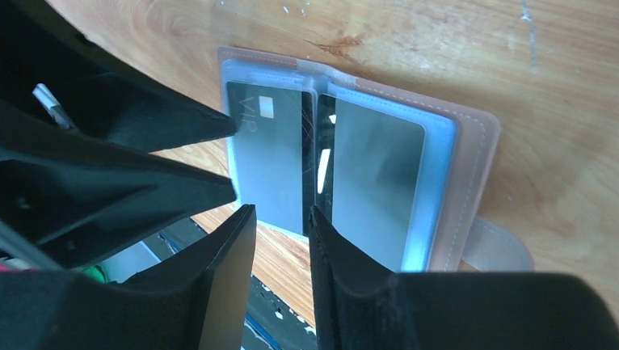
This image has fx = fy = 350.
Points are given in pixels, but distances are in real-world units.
[request] Estimate the distance that separates the point at <315, 139> and the point at <238, 195>.
[reply] 0.073 m
[request] Estimate the distance that separates the point at <42, 105> and the point at <372, 81>.
[reply] 0.151 m
[request] Estimate the distance that separates the point at <545, 267> and the point at <105, 200>.
[reply] 0.176 m
[request] how far away is the point at <250, 15> from the camera in this shot
[reply] 0.183 m
